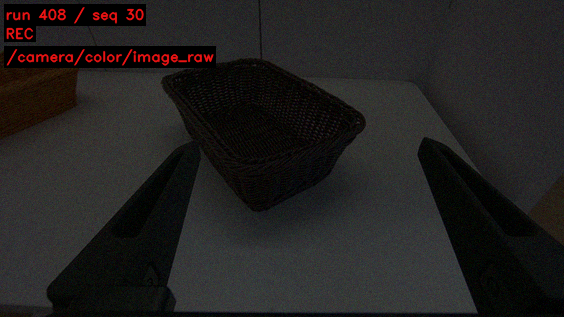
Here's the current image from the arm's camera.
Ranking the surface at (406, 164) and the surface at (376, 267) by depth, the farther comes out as the surface at (406, 164).
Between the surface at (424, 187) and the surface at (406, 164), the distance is 2 inches.
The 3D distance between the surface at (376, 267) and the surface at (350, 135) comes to 6 inches.
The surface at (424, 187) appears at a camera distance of 15 inches.
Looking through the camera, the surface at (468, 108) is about 21 inches away.
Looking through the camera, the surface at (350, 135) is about 13 inches away.
